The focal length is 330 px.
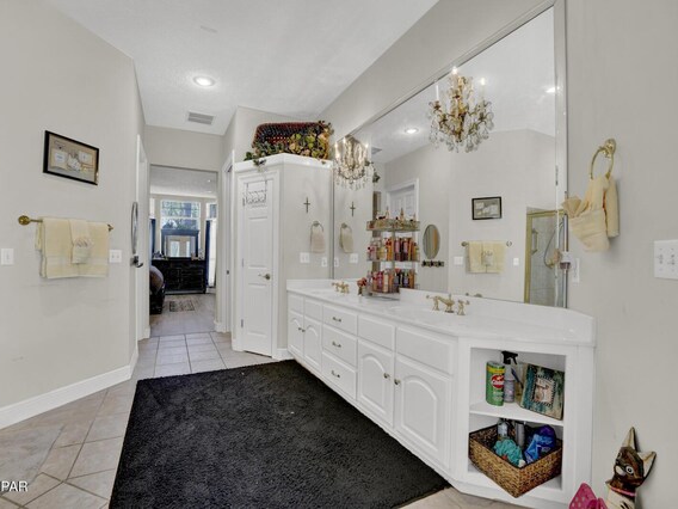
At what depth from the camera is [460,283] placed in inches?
86.1

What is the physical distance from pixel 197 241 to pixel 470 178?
30.2 ft

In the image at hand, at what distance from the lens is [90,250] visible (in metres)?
2.56

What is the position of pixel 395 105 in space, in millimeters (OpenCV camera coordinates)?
(464, -1236, 2781)

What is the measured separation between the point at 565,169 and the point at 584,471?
1.34 metres

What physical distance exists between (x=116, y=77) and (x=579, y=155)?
3.58 meters

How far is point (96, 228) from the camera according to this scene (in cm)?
263

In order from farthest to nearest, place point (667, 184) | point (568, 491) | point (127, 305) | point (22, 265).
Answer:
point (127, 305), point (22, 265), point (568, 491), point (667, 184)

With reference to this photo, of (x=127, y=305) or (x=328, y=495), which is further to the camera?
(x=127, y=305)

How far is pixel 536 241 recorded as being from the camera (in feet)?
5.84

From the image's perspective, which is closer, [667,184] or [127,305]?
[667,184]

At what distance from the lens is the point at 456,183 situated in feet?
7.23

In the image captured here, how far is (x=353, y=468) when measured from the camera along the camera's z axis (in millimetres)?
1769

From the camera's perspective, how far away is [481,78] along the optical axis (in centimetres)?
206

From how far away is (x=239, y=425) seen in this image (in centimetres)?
220

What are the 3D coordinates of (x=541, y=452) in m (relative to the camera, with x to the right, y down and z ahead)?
(0.93, 0.91, 1.58)

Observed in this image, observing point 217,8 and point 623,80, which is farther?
point 217,8

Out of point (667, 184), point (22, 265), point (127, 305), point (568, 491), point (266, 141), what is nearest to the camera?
point (667, 184)

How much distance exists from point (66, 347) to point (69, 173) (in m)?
1.36

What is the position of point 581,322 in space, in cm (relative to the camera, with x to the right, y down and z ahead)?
(107, 30, 152)

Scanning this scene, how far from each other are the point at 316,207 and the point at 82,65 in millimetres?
2390

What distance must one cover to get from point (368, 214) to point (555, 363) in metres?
1.87

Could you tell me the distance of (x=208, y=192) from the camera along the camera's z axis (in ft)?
30.3
